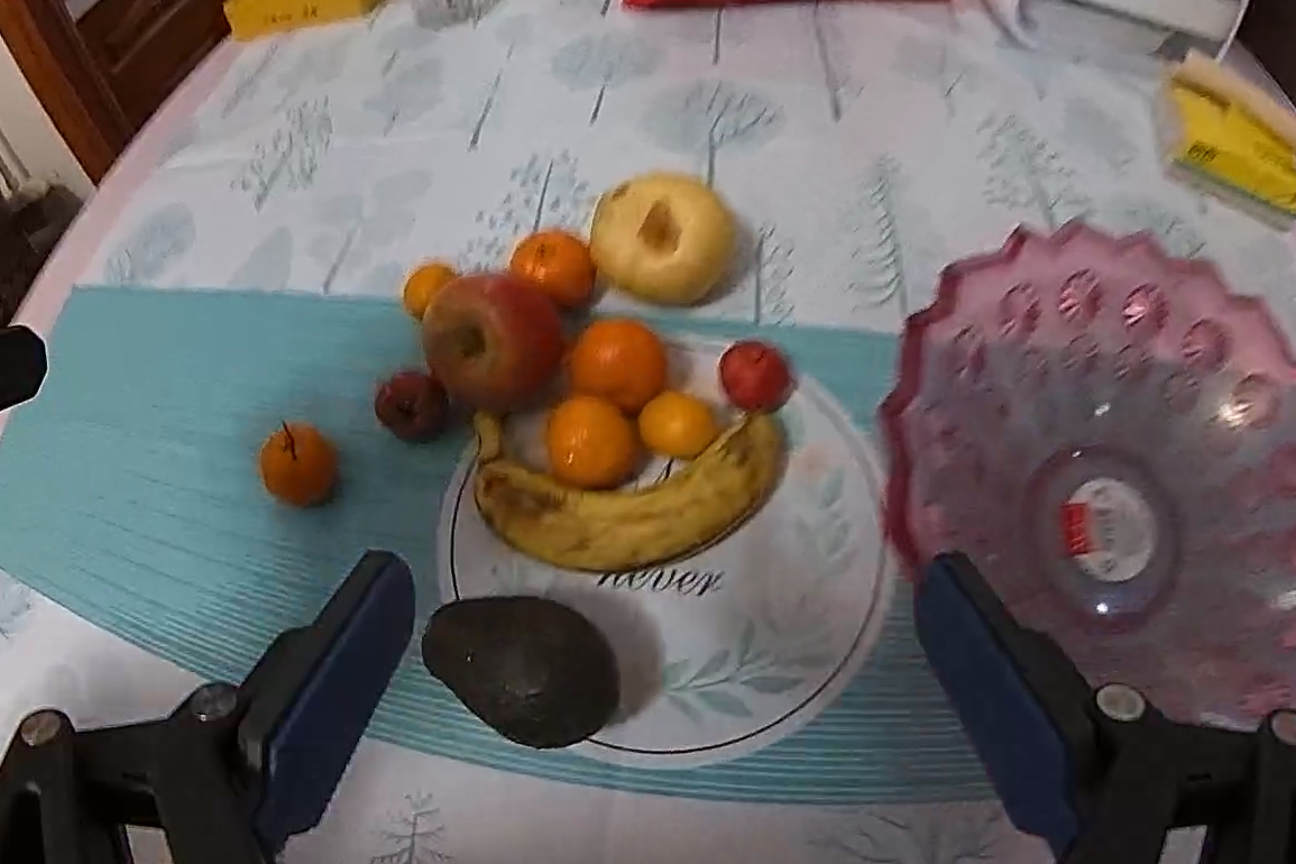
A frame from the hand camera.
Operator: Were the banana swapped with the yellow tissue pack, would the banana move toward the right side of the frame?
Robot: Yes
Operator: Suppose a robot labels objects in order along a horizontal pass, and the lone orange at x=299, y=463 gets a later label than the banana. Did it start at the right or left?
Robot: Right
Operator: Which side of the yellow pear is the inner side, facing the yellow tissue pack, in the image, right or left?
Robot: Right
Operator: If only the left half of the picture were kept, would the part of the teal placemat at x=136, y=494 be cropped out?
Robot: No
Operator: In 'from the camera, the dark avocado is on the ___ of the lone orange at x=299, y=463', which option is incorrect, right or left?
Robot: Left
